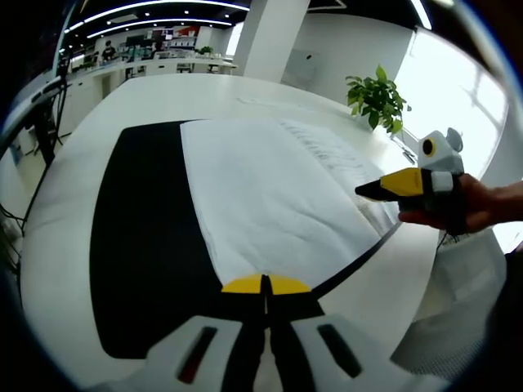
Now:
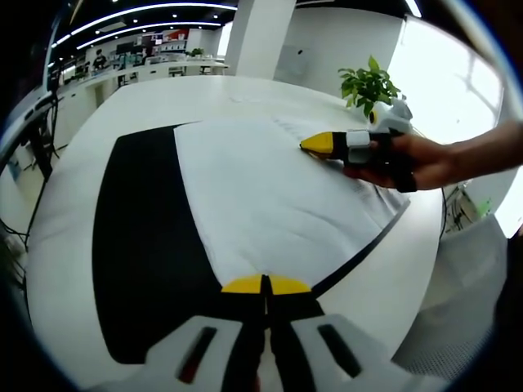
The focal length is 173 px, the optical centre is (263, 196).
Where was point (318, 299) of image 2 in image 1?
[318, 300]
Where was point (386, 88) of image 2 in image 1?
[392, 98]
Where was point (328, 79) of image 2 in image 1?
[334, 86]
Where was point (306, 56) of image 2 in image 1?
[315, 62]
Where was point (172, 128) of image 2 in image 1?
[178, 124]
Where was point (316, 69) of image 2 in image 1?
[323, 75]
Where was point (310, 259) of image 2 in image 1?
[310, 261]
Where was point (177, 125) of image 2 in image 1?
[184, 121]
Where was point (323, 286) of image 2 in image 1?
[323, 288]
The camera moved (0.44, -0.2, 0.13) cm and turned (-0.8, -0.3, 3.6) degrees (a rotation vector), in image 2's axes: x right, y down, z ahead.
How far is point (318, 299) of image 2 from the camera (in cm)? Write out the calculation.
Match in image 1: (318, 300)
Lens distortion: too large to triangulate
Depth ~ 11.9 cm
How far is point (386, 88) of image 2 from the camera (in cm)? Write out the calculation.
Match in image 1: (392, 98)
Lens distortion: too large to triangulate
Depth ~ 60.3 cm
